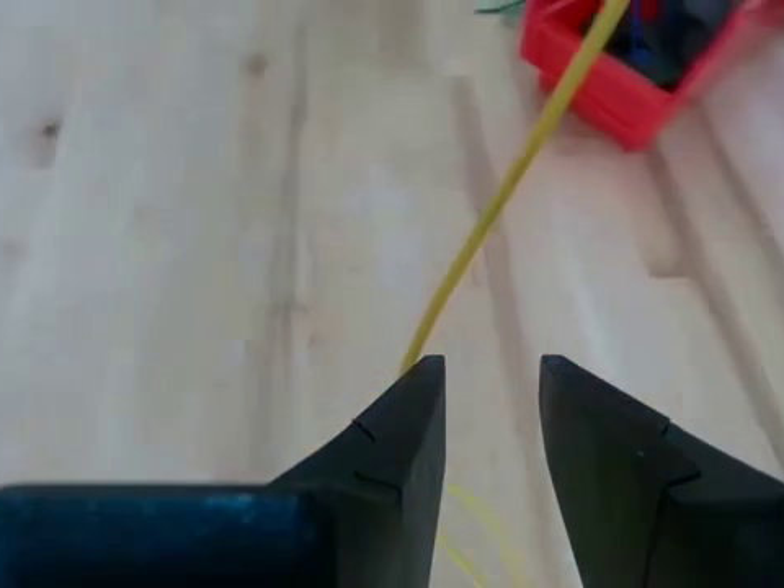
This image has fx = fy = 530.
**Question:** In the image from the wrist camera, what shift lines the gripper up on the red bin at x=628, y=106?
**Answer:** right: 9.3 centimetres; up: 4.9 centimetres

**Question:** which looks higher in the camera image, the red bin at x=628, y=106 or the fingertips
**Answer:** the red bin at x=628, y=106

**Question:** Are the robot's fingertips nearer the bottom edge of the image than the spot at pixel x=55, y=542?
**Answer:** no

